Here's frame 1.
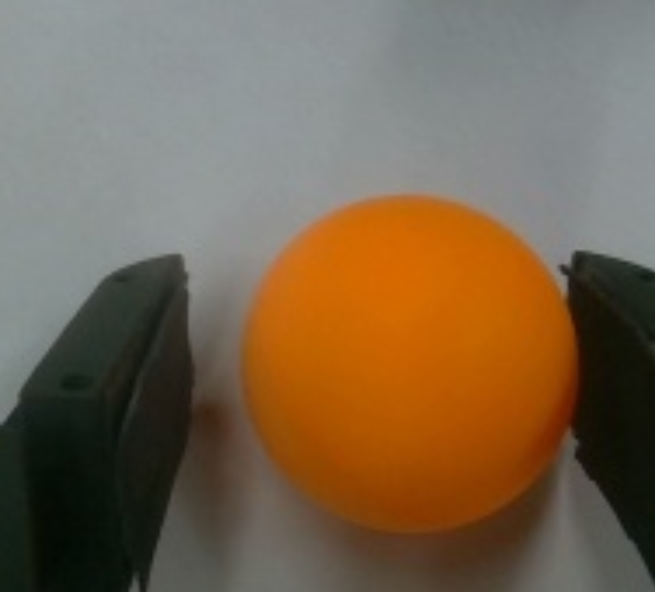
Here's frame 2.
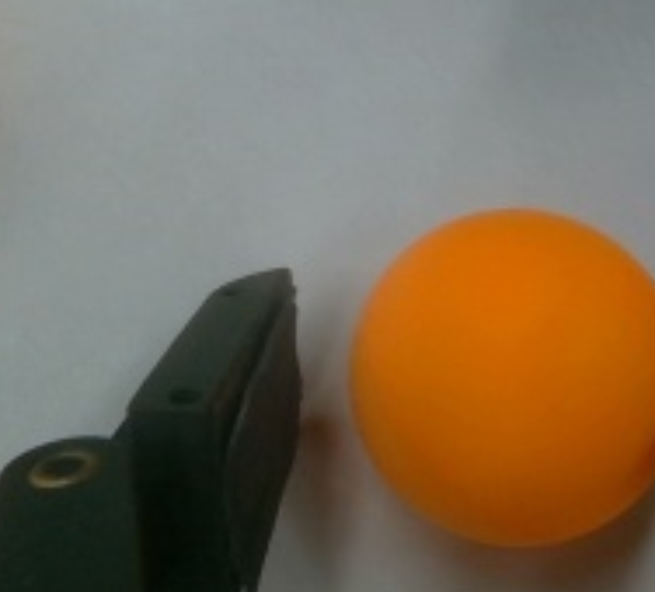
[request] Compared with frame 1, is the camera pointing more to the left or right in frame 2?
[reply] left
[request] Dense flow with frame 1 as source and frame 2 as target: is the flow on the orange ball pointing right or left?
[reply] right
